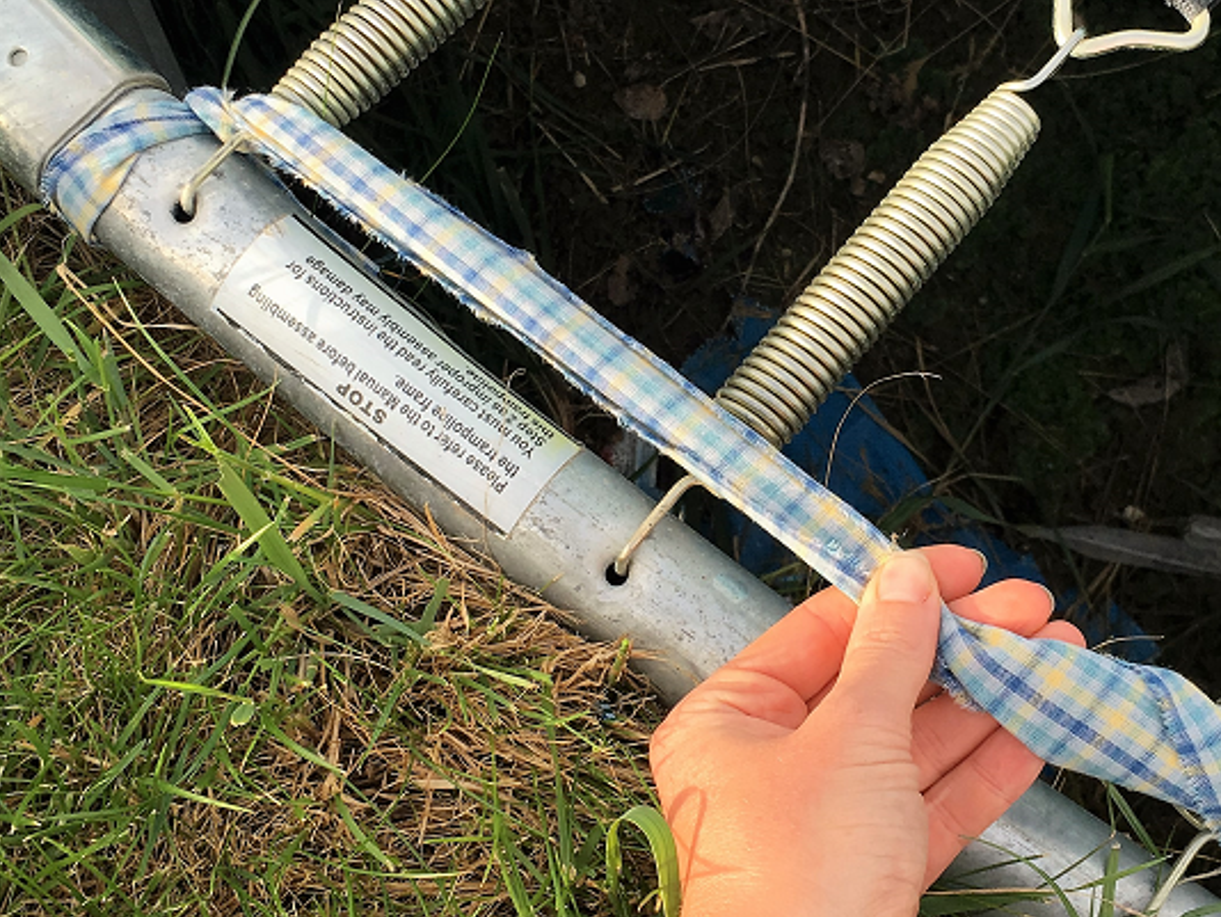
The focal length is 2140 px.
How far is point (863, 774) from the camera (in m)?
0.571
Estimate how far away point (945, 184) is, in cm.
64.9
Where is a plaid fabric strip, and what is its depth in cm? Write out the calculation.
Location: (495, 302)
Edge pixels: (124, 110), (892, 549)
Size in the image = √((892 − 124)² + (549 − 110)²) = 885 px
Actual size ≈ 25.6 cm
Depth = focal length × actual size / size in the image = 2140 × 25.6 / 885 = 61.9 cm
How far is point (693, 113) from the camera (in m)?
0.857
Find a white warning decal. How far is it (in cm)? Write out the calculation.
Location: (392, 371)
Edge pixels: (241, 257), (538, 490)
Size in the image = √((538 − 241)² + (490 − 257)²) = 377 px
Actual size ≈ 11.2 cm
Depth = focal length × actual size / size in the image = 2140 × 11.2 / 377 = 63.6 cm
